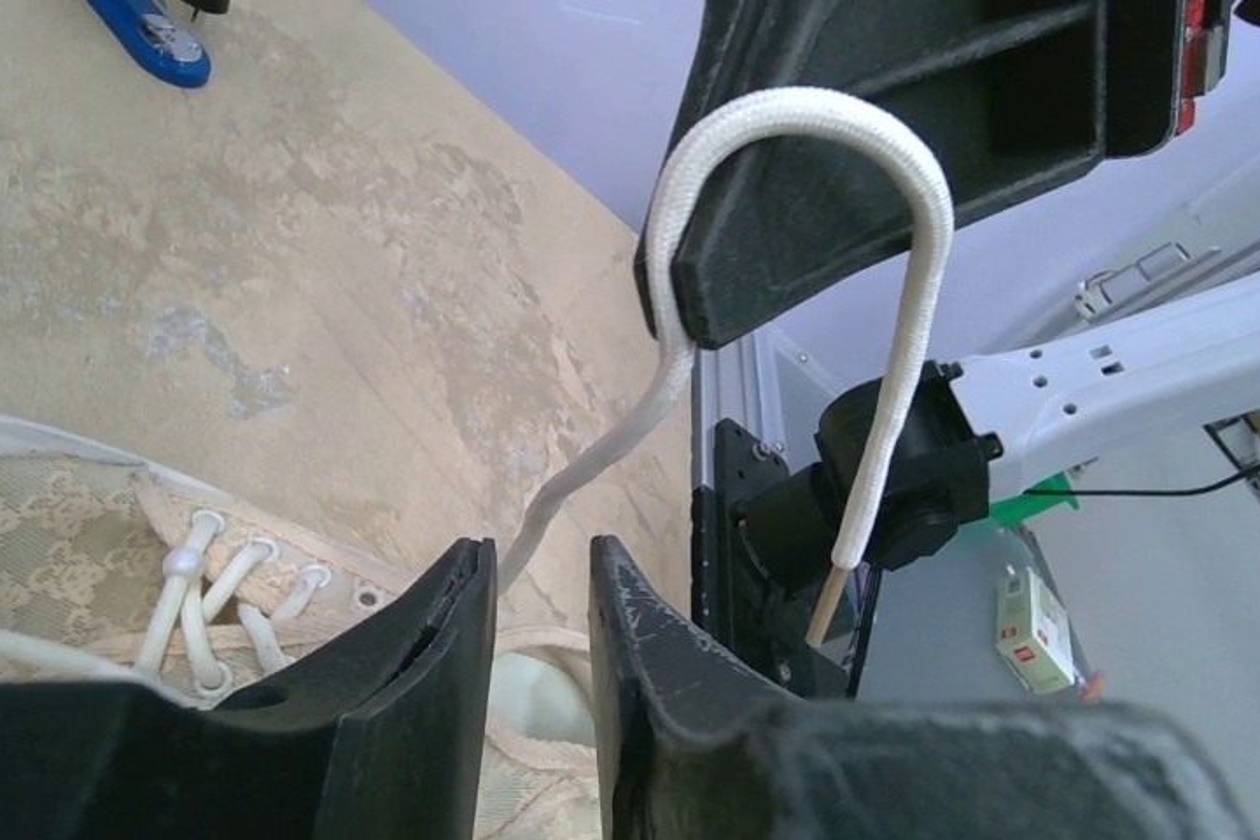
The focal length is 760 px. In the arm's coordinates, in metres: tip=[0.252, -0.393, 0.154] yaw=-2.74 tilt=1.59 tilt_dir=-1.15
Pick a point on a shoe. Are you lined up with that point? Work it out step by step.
Shoe: pixel (70, 546)
Spot straight below the gripper: (267, 762)
Offset right in the image ≈ -0.075 m
Offset up in the image ≈ 0.025 m
Image right, in the arm's axes = (cos(yaw), sin(yaw)) = (cos(-2.74), sin(-2.74)) = (-0.920, -0.391)
Image up, in the arm's axes = (-sin(yaw), cos(yaw)) = (0.391, -0.920)
Move = offset right × image right + offset up × image up = -0.075 × (-0.920, -0.391) + 0.025 × (0.391, -0.920) = (0.079, 0.006) m
Goal = tip + move = (0.252, -0.393) + (0.079, 0.006) = (0.331, -0.387) m
Distance to move = √(0.079² + 0.006²) = 0.079 m
Lined up (within 0.02 m)? 0.079 ≥ 0.02, so no
